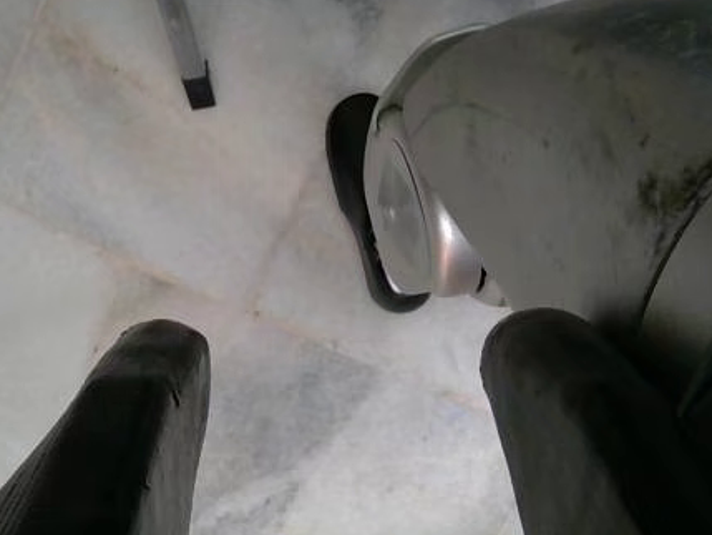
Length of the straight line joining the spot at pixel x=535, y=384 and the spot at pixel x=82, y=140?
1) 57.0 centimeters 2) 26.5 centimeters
1
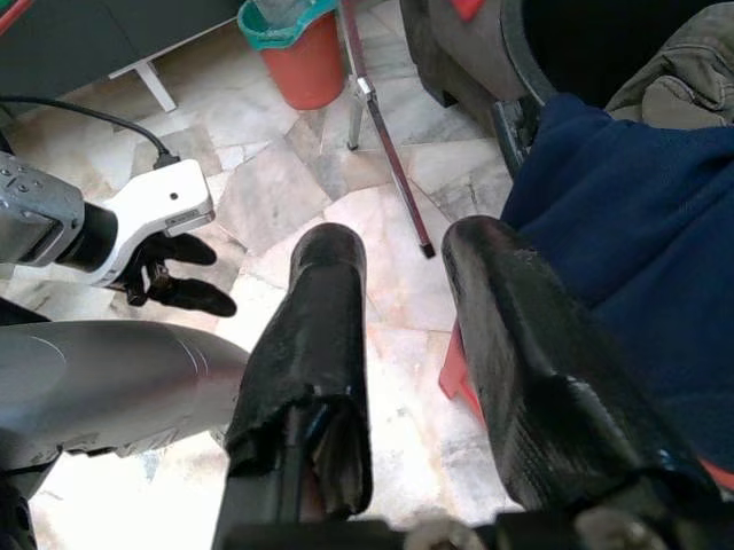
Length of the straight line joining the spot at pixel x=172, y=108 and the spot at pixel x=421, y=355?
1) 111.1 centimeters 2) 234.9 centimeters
1
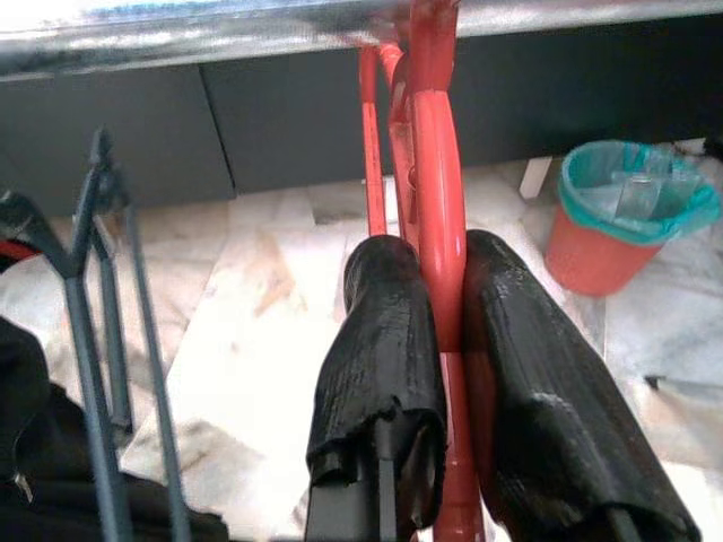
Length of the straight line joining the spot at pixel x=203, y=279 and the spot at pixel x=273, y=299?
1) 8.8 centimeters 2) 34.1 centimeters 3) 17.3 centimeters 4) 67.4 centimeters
3
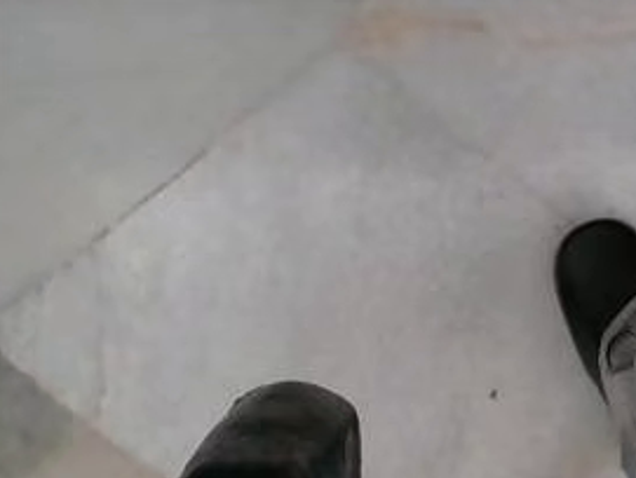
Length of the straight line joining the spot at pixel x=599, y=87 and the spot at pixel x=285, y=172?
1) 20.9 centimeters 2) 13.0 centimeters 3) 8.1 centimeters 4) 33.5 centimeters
1
